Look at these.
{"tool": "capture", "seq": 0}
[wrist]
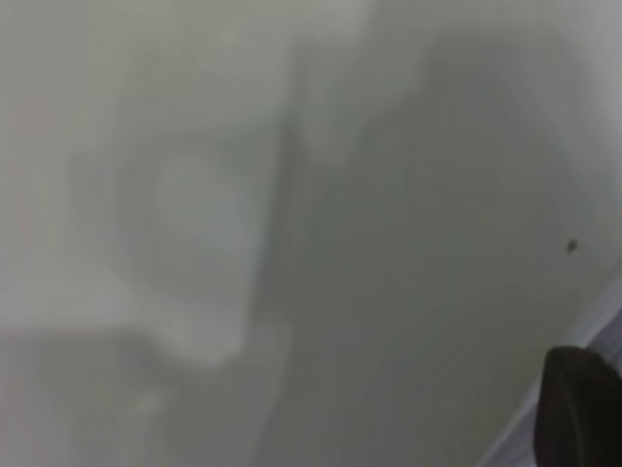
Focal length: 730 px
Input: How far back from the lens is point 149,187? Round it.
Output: 26 cm
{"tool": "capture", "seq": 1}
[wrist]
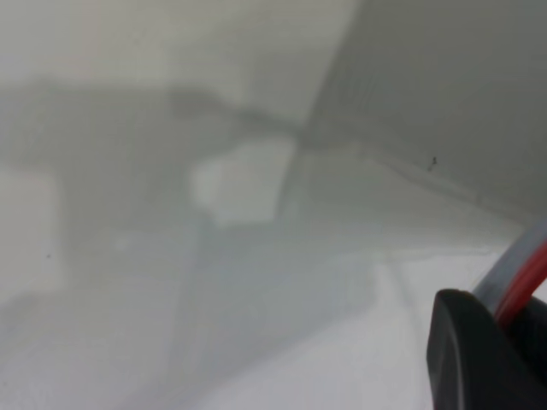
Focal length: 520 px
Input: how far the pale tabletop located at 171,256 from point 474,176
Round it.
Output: 15 cm
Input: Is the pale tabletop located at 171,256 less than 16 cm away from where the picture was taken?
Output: no
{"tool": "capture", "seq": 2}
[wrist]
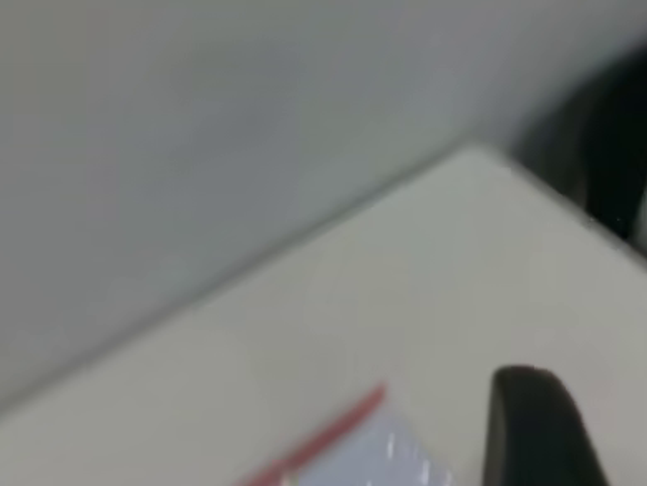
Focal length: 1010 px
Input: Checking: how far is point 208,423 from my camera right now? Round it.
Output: 88 cm
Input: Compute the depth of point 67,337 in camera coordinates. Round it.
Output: 85 cm
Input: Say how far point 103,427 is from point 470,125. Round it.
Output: 52 cm
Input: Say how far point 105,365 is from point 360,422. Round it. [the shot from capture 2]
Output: 23 cm
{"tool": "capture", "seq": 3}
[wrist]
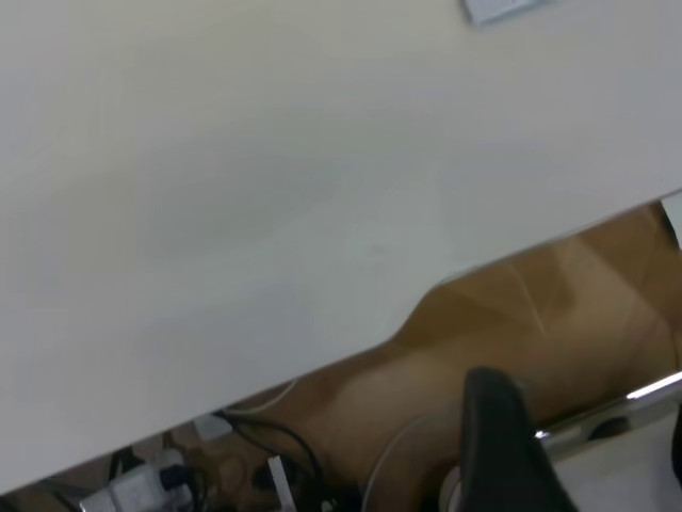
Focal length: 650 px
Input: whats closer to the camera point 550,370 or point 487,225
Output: point 487,225
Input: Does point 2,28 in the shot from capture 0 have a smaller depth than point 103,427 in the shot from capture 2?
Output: yes
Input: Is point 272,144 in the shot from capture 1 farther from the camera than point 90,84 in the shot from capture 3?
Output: no
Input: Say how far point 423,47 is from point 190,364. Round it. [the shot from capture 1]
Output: 17 cm
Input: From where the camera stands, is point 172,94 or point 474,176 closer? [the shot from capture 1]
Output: point 172,94
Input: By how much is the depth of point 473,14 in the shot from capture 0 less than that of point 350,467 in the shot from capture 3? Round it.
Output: 65 cm
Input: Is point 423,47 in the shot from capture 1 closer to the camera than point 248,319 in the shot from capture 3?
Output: yes
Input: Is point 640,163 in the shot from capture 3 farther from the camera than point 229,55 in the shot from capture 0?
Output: yes
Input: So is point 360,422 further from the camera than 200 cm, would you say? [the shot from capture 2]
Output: no
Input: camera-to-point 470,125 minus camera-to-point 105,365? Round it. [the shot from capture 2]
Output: 22 cm
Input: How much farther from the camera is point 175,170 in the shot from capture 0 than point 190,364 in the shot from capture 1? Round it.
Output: 4 cm
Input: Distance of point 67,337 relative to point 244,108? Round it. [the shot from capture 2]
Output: 24 cm
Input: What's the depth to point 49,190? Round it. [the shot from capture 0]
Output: 24 cm
